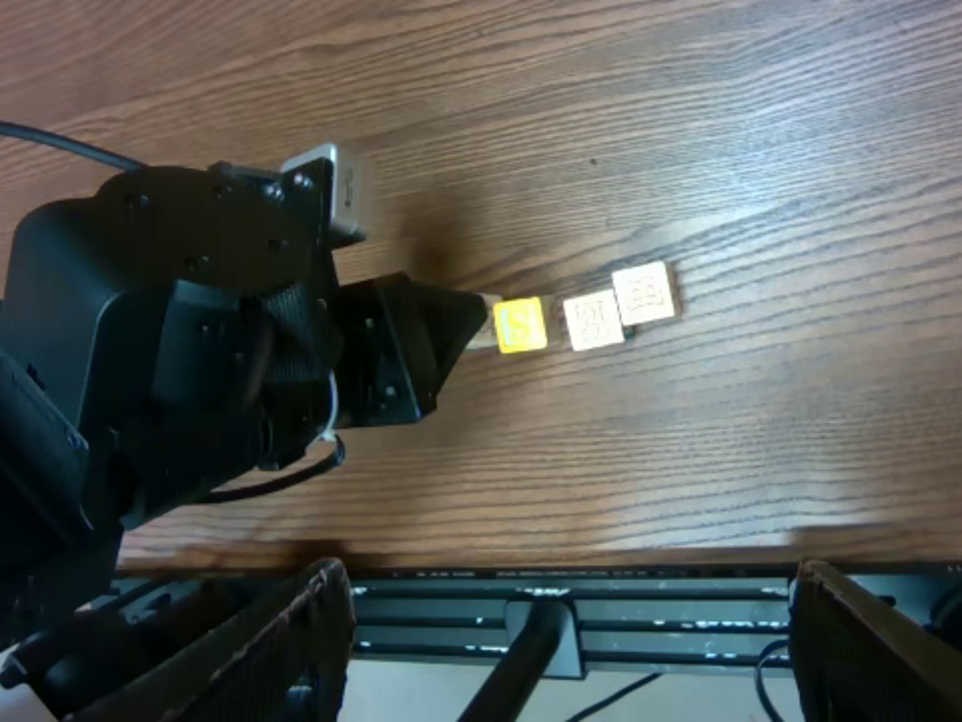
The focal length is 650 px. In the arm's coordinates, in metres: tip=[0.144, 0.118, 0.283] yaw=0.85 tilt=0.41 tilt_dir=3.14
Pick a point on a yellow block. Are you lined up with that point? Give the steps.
Yellow block: at (518, 313)
Spot straight below the gripper: (710, 357)
Error right in the picture: about -0.109 m
Error up in the picture: about 0.024 m
Picture right, in the arm's axes = (cos(yaw), sin(yaw)) = (cos(0.85), sin(0.85)) = (0.660, 0.751)
Picture up, in the arm's axes = (-sin(yaw), cos(yaw)) = (-0.751, 0.660)
Move = error right * picture right + error up * picture up = -0.109 * (0.660, 0.751) + 0.024 * (-0.751, 0.660) = (-0.090, -0.066) m
Goal = tip + move = (0.144, 0.118) + (-0.090, -0.066) = (0.054, 0.052) m
Distance to move = sqrt((-0.090)^2 + (-0.066)^2) = 0.112 m
Lined up (within 0.02 m)? 0.112 >= 0.02, so no
